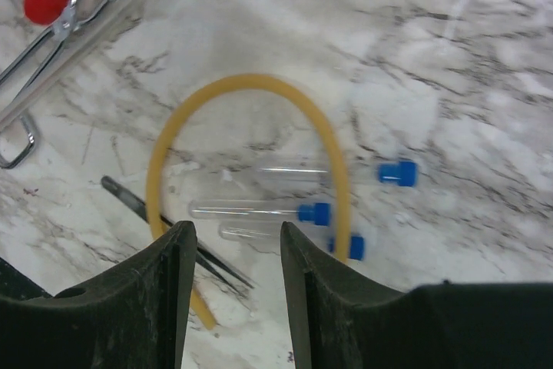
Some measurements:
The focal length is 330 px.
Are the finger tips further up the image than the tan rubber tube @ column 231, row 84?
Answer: No.
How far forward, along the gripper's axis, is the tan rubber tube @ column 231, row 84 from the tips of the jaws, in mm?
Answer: Estimated 77 mm.
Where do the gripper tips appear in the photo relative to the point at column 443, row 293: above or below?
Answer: The gripper tips appear above the point at column 443, row 293 in the photo.
